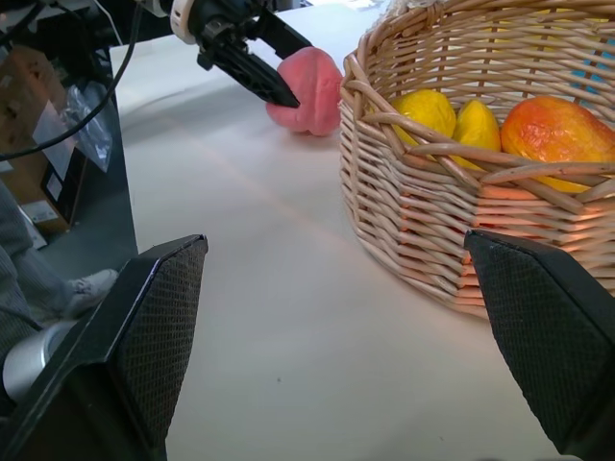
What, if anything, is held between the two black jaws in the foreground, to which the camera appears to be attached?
Nothing

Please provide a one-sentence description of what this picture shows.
A wicker basket containing yellow and orange fruit stands on a white table, while a second robotic gripper beside it holds a pink, rounded object.

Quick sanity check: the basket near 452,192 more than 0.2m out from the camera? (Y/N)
N

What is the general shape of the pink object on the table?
Rounded

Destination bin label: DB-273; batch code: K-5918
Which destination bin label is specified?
DB-273

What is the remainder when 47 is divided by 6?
5

